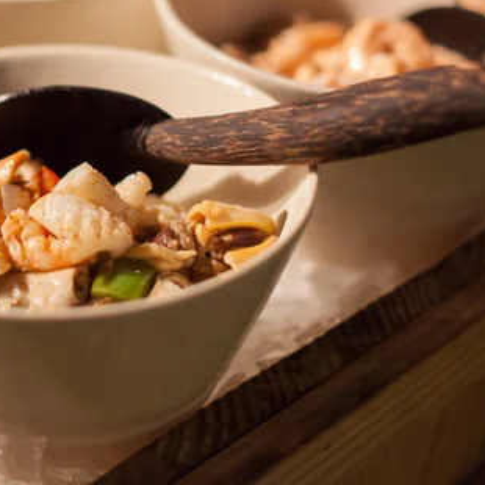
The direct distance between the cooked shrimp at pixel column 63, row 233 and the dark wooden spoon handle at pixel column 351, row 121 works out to 4.1 in.
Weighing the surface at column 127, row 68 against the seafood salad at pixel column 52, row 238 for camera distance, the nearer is the seafood salad at pixel column 52, row 238.
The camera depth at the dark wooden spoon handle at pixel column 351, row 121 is 18.0 in.
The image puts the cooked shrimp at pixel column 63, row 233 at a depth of 18.6 in.
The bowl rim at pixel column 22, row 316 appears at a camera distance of 16.8 in.
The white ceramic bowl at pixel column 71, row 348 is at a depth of 17.1 in.
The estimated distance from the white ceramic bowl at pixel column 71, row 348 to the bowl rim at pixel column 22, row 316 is 0.8 in.
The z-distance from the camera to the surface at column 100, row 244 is 18.6 in.
